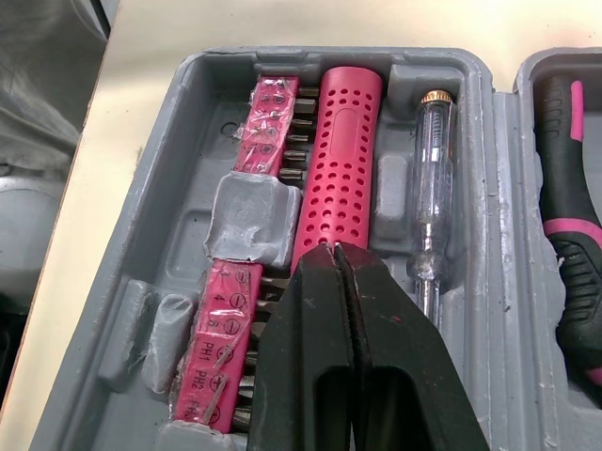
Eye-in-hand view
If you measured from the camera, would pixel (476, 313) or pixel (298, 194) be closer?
pixel (476, 313)
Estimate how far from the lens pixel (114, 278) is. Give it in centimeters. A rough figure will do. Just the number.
12
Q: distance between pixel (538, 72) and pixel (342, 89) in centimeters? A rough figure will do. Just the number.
7
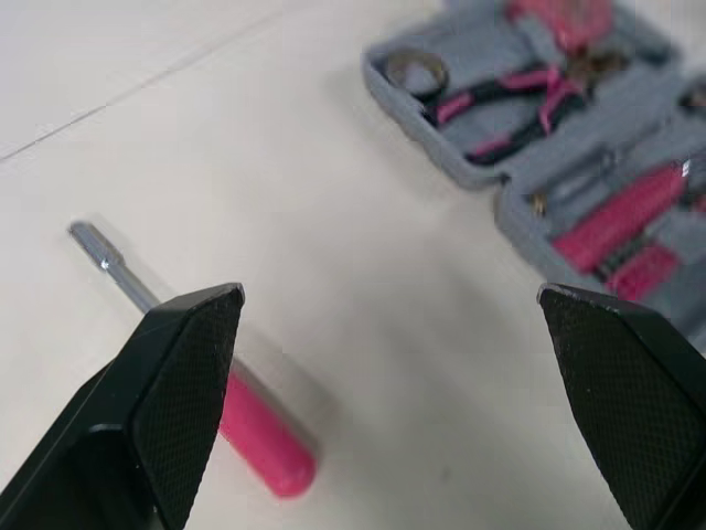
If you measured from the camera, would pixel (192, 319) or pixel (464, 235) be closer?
pixel (192, 319)
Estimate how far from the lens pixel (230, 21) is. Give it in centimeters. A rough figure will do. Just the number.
31
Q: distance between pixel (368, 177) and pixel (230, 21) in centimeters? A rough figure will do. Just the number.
17
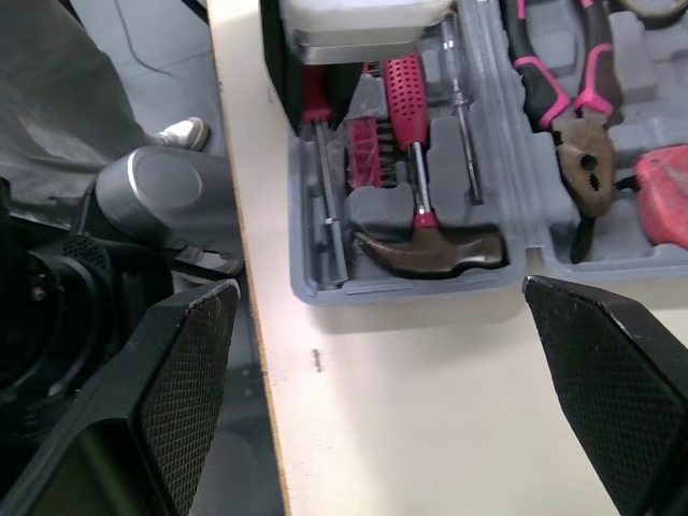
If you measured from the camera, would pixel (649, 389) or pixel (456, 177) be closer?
pixel (649, 389)
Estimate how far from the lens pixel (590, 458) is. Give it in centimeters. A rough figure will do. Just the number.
8
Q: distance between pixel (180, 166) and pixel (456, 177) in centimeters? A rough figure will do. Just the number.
26
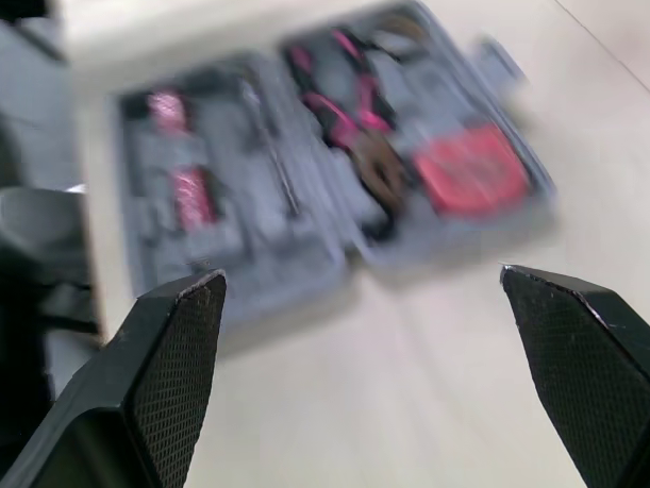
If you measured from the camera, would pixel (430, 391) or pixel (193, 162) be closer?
pixel (430, 391)
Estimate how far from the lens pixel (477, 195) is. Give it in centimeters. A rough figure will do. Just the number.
23
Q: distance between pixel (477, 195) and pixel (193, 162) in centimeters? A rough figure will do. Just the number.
18
